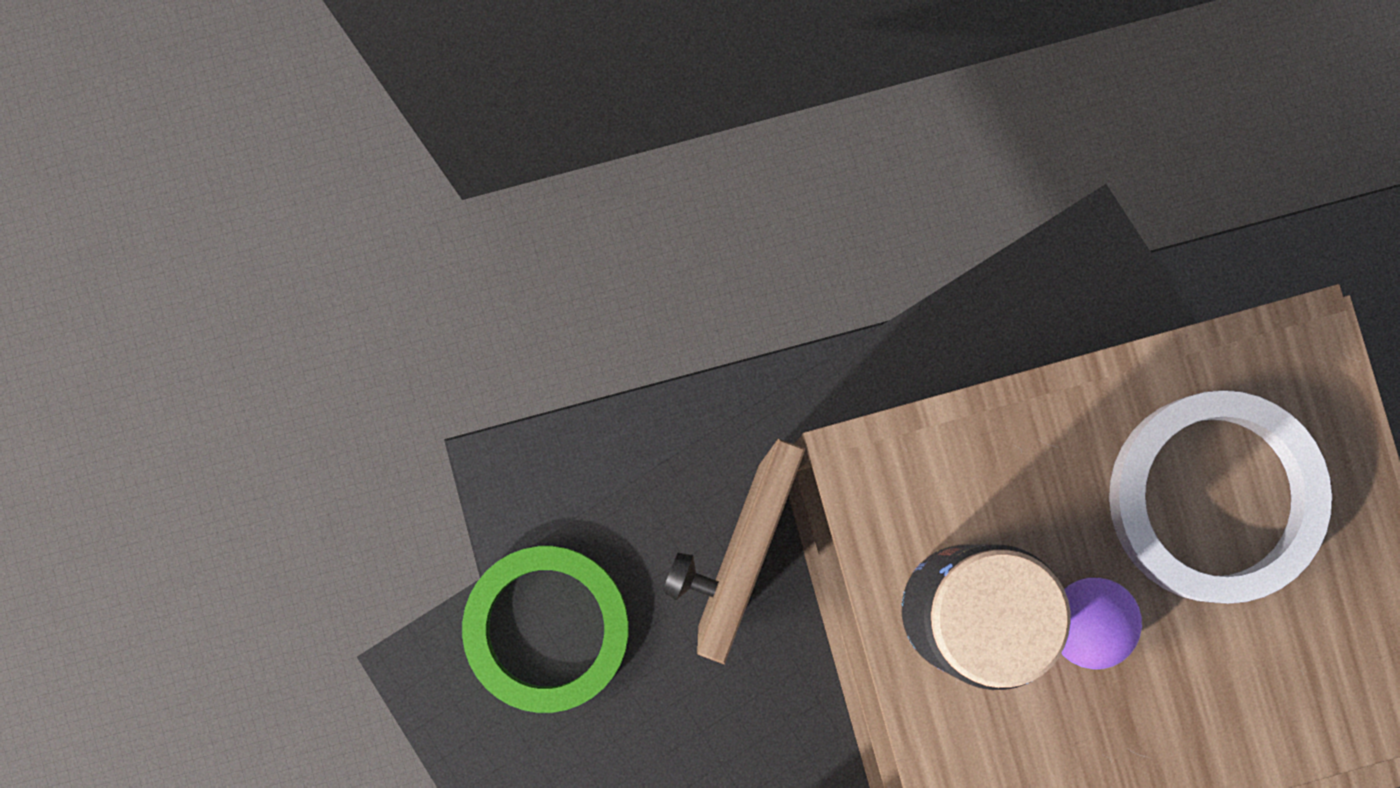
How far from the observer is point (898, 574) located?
3.331ft

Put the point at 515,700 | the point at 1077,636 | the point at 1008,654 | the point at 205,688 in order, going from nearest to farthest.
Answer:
the point at 1008,654 → the point at 1077,636 → the point at 515,700 → the point at 205,688

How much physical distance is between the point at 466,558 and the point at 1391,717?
1.380m

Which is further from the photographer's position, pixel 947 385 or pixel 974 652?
pixel 947 385

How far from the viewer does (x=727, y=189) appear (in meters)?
2.289

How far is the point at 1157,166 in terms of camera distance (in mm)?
2291

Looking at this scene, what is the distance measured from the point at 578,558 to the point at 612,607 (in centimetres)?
3.8

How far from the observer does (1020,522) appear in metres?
1.017

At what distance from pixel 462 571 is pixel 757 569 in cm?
128.1

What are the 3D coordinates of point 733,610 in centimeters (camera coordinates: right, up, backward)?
(1.6, -10.4, -101.4)

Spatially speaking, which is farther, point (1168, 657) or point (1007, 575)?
point (1168, 657)

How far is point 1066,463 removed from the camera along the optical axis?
1.019m

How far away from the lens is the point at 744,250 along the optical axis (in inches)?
89.94

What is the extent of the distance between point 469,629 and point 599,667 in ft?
0.283

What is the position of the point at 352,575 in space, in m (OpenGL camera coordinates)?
(-0.374, -0.195, -2.260)

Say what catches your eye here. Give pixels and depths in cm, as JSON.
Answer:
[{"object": "jar", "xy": [986, 614], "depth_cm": 88.5}]

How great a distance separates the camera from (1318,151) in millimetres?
2292

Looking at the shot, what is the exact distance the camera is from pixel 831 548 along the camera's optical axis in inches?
46.66
